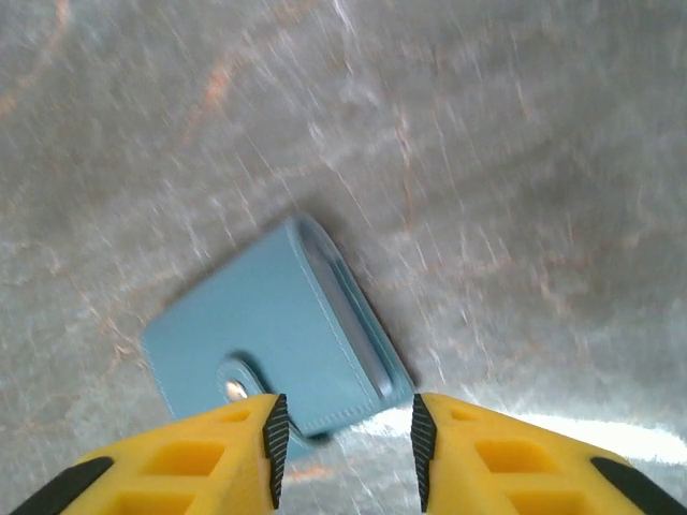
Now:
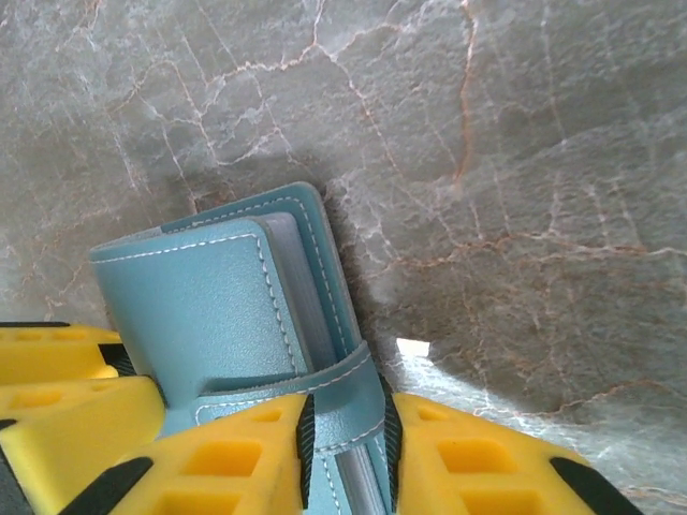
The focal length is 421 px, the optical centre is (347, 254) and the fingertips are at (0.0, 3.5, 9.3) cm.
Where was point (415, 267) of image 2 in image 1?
[388, 290]
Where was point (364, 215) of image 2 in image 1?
[358, 259]
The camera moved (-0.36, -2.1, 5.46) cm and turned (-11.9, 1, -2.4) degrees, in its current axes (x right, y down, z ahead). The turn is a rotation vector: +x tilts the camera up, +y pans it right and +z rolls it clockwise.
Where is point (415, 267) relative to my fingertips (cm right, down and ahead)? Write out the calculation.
Same point in image 1: (388, 290)
Lens distortion: small
With the camera's turn undone = (388, 290) rotated by (11.9, -1, 2.4) degrees = (381, 204)
Shift in y = 204 − 267 = -63 px
Pixels from centre = 204 − 254 = -50 px
Depth = (focal length × move down − pixels from centre × move ahead) ÷ shift = (421 × (-2.1) − (-50) × 5.46) ÷ (-63) = (-884.1 − (-273)) ÷ (-63) = -611.1 ÷ (-63) = 9.7 cm
Right of the camera = (x − centre x) × depth ÷ focal length = (415 − 347) × 9.7 ÷ 421 = 1.6 cm
Down from the camera = (y − centre y) × depth ÷ focal length = (267 − 254) × 9.7 ÷ 421 = 0.3 cm
Offset = (right, down, depth) − fingertips = (1.6, 0.3, 9.7) − (0.0, 3.5, 9.3) = (1.6, -3.2, 0.4) cm
Between the fingers? no
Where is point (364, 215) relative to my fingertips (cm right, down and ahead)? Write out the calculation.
Same point in image 1: (358, 259)
Lens distortion: small
With the camera's turn undone = (358, 259) rotated by (11.9, -1, 2.4) degrees = (352, 171)
Shift in y = 171 − 215 = -44 px
Pixels from centre = 171 − 254 = -83 px
Depth = (focal length × move down − pixels from centre × move ahead) ÷ shift = (421 × (-2.1) − (-83) × 5.46) ÷ (-44) = (-884.1 − (-453.18)) ÷ (-44) = -430.92 ÷ (-44) = 9.8 cm
Right of the camera = (x − centre x) × depth ÷ focal length = (364 − 347) × 9.8 ÷ 421 = 0.4 cm
Down from the camera = (y − centre y) × depth ÷ focal length = (215 − 254) × 9.8 ÷ 421 = -0.9 cm
Offset = (right, down, depth) − fingertips = (0.4, -0.9, 9.8) − (0.0, 3.5, 9.3) = (0.4, -4.4, 0.5) cm
Between the fingers? no
